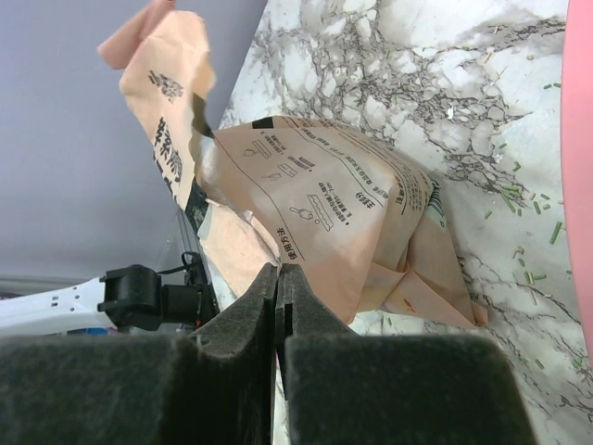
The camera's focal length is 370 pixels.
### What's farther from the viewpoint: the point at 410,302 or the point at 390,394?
That would be the point at 410,302.

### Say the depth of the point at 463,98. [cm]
The point at 463,98 sits about 26.2 cm away.

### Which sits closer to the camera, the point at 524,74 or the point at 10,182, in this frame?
Going with the point at 524,74.

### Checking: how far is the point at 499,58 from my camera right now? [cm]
That's 24.3 cm.

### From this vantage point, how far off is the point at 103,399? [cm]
Close to 3.1 cm.

